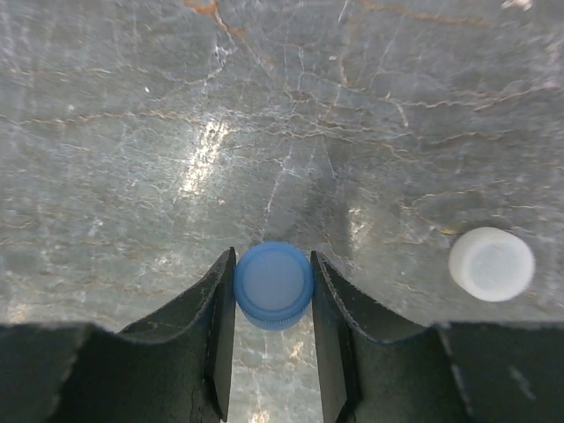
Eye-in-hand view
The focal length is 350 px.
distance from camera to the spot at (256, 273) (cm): 13
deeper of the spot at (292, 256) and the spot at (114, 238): spot at (114, 238)
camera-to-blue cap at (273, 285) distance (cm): 13
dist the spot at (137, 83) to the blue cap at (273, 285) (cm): 11
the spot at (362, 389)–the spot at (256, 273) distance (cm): 7
